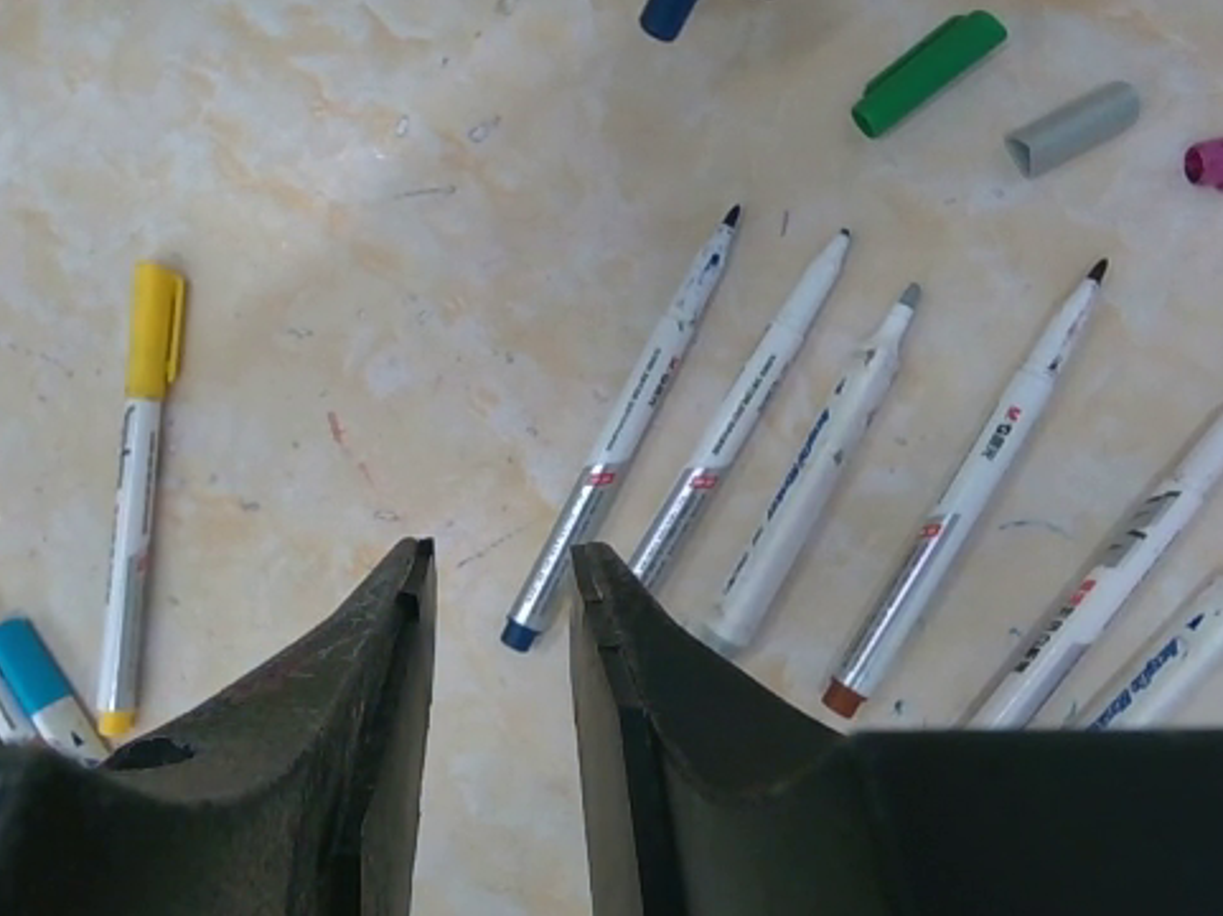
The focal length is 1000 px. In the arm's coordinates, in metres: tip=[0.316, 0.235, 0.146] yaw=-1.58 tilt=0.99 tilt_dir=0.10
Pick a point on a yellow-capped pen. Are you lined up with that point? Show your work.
Yellow-capped pen: at (161, 291)
Going straight down, the gripper lands at: (592, 543)
Gap right in the image: about -0.129 m
Gap up in the image: about 0.075 m
Image right, in the arm's axes = (cos(yaw), sin(yaw)) = (cos(-1.58), sin(-1.58)) = (-0.009, -1.000)
Image up, in the arm's axes = (-sin(yaw), cos(yaw)) = (1.000, -0.009)
Move = gap right * image right + gap up * image up = -0.129 * (-0.009, -1.000) + 0.075 * (1.000, -0.009) = (0.076, 0.128) m
New position = tip + move = (0.316, 0.235) + (0.076, 0.128) = (0.392, 0.363) m
Distance to move = sqrt(0.076^2 + 0.128^2) = 0.149 m
Lined up (within 0.02 m)? 0.149 >= 0.02, so no
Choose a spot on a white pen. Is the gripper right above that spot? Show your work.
White pen: at (896, 617)
Going straight down, the gripper lands at: (592, 543)
Gap right in the image: about 0.079 m
Gap up in the image: about -0.018 m
Image right, in the arm's axes = (cos(yaw), sin(yaw)) = (cos(-1.58), sin(-1.58)) = (-0.009, -1.000)
Image up, in the arm's axes = (-sin(yaw), cos(yaw)) = (1.000, -0.009)
Move = gap right * image right + gap up * image up = 0.079 * (-0.009, -1.000) + (-0.018) * (1.000, -0.009) = (-0.019, -0.079) m
New position = tip + move = (0.316, 0.235) + (-0.019, -0.079) = (0.297, 0.156) m
Distance to move = sqrt((-0.019)^2 + (-0.079)^2) = 0.081 m
Lined up (within 0.02 m)? 0.081 >= 0.02, so no
